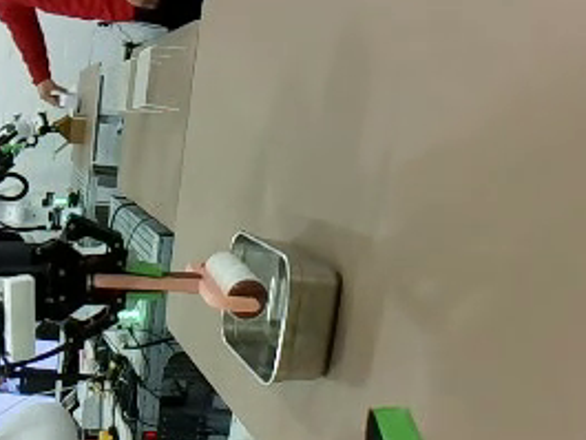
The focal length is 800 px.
**Question:** Give me the range from the camera to the spot at pixel x=432, y=138.
**Answer:** About 617 millimeters from the camera.

**Question:** Please tell me the depth of the spot at pixel x=483, y=226 as seen from the camera.
**Answer:** Its depth is about 545 millimeters.

**Question:** What is the distance between the spot at pixel x=231, y=56 and the spot at pixel x=222, y=365, measured point to point?
**Answer:** It's about 444 millimeters.

**Question:** checking depth order, the spot at pixel x=231, y=56 or the spot at pixel x=270, y=109 nearer the camera?
**Answer:** I'd say the spot at pixel x=270, y=109.

**Question:** Which has the larger distance to the camera, the spot at pixel x=222, y=365 or the spot at pixel x=155, y=193?
**Answer:** The farther one is the spot at pixel x=155, y=193.

**Question:** What is the depth value of the spot at pixel x=264, y=244?
**Answer:** Looks like 803 millimeters.

**Question:** Let me check the distance from the spot at pixel x=270, y=109 to the spot at pixel x=264, y=244.
**Answer:** About 227 millimeters.

